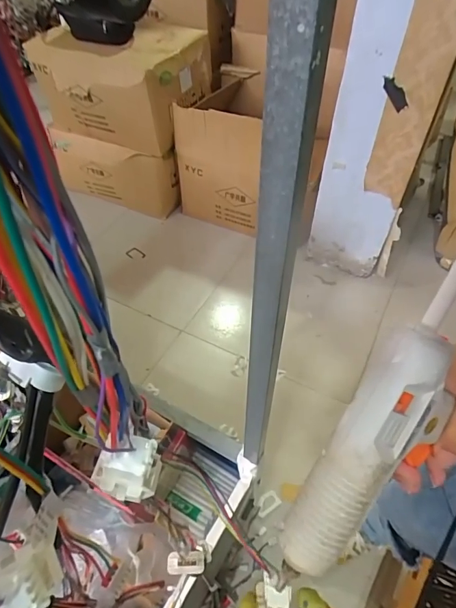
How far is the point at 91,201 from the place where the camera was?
1.734m

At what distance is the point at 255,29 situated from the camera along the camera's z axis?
1541 mm

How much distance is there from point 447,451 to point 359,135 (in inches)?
42.46

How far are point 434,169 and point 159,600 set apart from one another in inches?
81.32

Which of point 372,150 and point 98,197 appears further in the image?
point 98,197

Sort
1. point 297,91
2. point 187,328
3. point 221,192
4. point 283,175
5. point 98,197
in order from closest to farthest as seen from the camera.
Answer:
point 297,91 < point 283,175 < point 187,328 < point 221,192 < point 98,197

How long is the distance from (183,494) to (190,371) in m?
0.446

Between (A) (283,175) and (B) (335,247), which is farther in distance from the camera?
(B) (335,247)

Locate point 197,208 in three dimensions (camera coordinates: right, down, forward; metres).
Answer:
(-0.126, -0.394, 1.646)

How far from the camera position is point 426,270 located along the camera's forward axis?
152.7cm

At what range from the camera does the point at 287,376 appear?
124.9 cm

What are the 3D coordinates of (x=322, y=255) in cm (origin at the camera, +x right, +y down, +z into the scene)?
(36.1, -18.6, 152.6)

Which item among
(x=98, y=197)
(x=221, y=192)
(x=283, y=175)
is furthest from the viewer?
(x=98, y=197)

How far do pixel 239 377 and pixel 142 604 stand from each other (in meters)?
0.655

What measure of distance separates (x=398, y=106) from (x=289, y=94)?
1025mm

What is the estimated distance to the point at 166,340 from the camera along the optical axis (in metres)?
1.337

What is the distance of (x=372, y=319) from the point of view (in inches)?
54.93

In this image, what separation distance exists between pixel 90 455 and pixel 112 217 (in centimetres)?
111.0

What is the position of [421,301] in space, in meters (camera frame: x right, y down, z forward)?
(0.692, -0.009, 1.423)

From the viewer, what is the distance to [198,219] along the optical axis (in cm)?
172.1

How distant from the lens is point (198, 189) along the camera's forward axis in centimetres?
157.1

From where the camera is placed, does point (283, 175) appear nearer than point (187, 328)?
Yes

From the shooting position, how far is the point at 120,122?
146.0 centimetres
